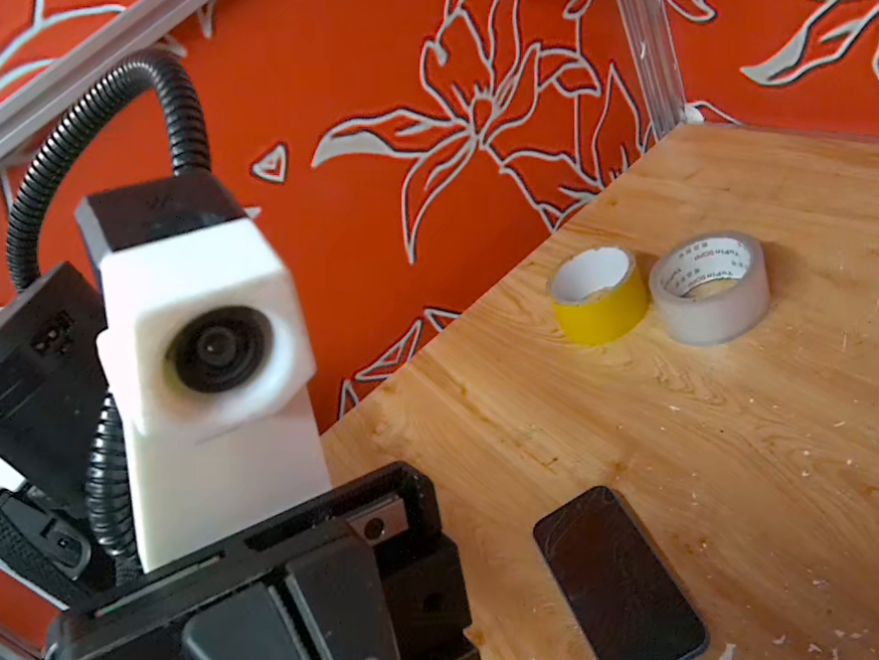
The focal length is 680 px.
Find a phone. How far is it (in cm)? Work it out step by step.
Pixel: (619, 590)
Edges: (572, 614), (662, 561)
Apparent size = sqrt((662 - 572)^2 + (614 - 561)^2) = 104 px
Physical size: about 7.3 cm
Depth = focal length * physical size / apparent size = 680 * 7.3 / 104 = 47.7 cm
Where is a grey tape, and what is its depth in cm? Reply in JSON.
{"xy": [716, 307], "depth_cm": 58.1}
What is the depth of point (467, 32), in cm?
76.1
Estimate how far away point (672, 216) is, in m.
0.758
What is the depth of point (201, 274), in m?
0.135
